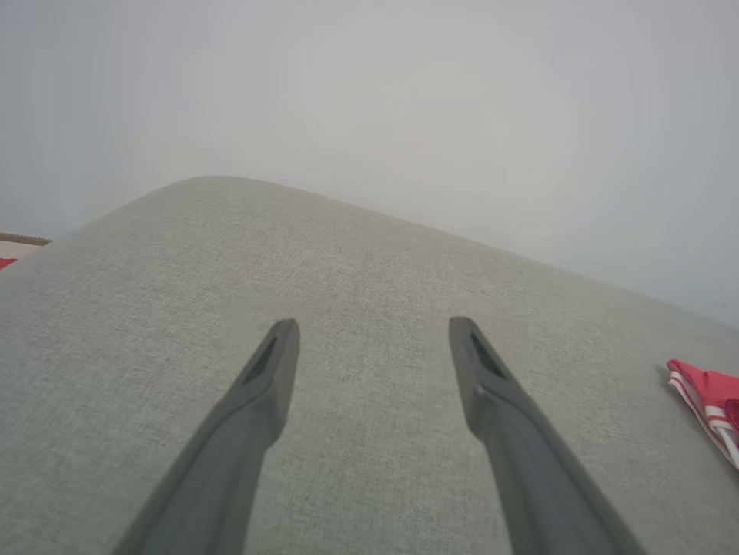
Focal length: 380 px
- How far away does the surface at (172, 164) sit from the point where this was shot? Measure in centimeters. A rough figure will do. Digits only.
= 71
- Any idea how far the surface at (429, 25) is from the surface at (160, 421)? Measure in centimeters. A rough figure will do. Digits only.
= 57
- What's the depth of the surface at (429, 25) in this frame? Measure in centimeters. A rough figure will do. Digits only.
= 53
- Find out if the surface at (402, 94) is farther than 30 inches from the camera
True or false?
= False.
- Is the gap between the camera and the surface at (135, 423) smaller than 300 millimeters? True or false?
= True.
